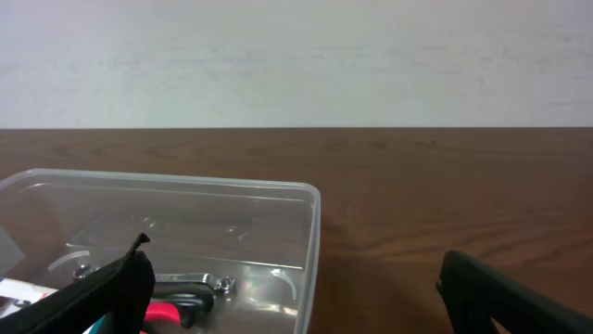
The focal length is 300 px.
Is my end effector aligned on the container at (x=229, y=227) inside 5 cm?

no

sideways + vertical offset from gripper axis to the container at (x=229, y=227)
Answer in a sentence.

The alignment correction needed for the container at (x=229, y=227) in gripper coordinates is 7 cm to the left and 11 cm down.

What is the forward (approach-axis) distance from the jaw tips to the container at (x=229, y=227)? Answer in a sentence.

To be level with the container at (x=229, y=227), the gripper must still advance 18 cm.

